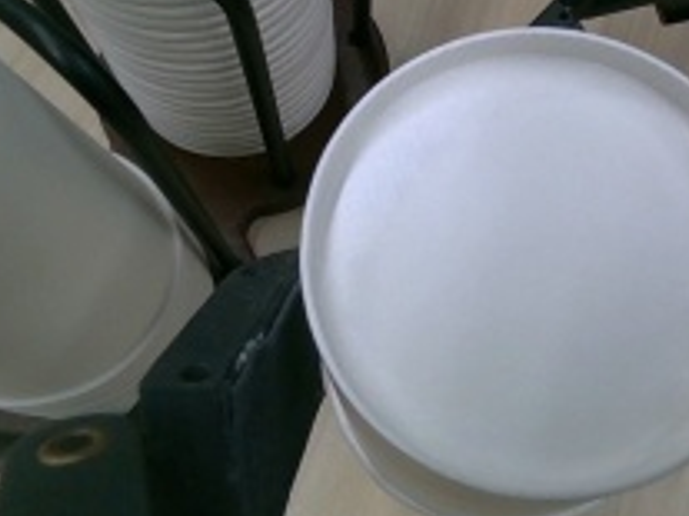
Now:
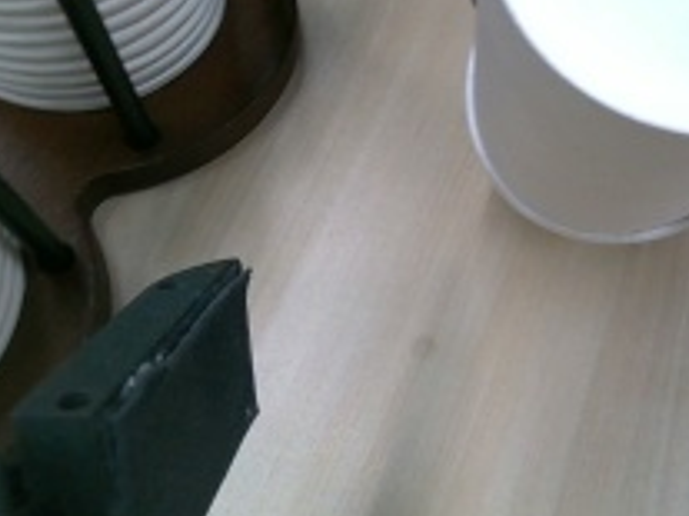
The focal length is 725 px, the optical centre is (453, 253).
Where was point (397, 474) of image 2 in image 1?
hidden
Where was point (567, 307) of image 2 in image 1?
hidden
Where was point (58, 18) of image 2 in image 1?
[240, 107]
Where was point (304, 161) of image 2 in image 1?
hidden
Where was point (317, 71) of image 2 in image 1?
hidden
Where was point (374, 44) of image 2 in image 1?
hidden
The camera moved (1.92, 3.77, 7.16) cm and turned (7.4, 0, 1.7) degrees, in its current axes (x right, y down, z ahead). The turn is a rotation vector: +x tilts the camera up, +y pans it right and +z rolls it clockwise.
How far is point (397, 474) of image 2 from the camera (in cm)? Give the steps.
Same point in image 1: hidden, so can't triangulate
Depth by eye ≈ 16.8 cm
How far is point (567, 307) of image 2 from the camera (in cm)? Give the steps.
Same point in image 1: hidden, so can't triangulate
Depth by eye ≈ 19.0 cm
